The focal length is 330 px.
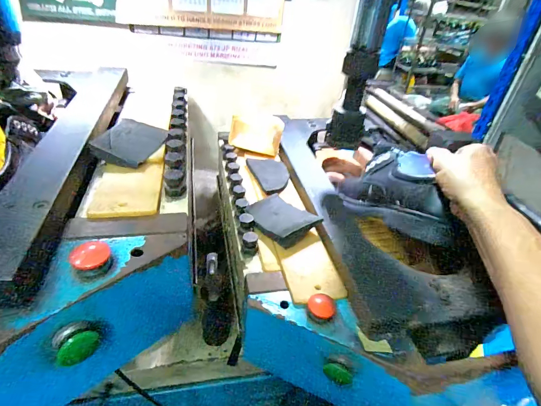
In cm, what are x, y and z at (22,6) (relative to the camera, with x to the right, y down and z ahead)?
(-48.5, -38.5, 65.1)

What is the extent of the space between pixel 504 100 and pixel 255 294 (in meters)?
2.046

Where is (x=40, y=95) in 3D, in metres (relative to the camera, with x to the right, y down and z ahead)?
(-0.385, -0.179, 0.555)

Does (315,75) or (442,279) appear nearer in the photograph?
(442,279)

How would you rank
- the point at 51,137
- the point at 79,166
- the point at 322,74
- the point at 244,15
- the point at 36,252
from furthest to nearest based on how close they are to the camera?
the point at 322,74, the point at 244,15, the point at 51,137, the point at 79,166, the point at 36,252

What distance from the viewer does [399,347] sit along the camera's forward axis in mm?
376

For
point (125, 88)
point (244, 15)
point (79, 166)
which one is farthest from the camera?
point (244, 15)

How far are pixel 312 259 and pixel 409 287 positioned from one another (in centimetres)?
12.9

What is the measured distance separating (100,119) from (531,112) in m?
2.120

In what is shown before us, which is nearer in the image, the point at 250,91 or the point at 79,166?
the point at 79,166

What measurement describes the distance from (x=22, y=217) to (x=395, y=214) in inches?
18.18

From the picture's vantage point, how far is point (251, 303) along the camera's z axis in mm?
412

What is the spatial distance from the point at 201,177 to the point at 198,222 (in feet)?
0.554

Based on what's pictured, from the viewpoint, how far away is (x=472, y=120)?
2.092 m

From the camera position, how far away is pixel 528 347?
0.290 meters

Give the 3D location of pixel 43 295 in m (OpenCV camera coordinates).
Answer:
(-0.187, 0.076, 0.274)

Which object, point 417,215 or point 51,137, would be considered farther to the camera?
point 417,215

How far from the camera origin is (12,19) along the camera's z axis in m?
0.483

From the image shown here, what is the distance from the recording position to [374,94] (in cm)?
78.5

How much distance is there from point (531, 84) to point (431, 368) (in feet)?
6.500

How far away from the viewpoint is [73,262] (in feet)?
0.965

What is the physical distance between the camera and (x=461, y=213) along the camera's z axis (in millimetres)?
406

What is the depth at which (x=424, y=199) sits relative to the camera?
0.478m
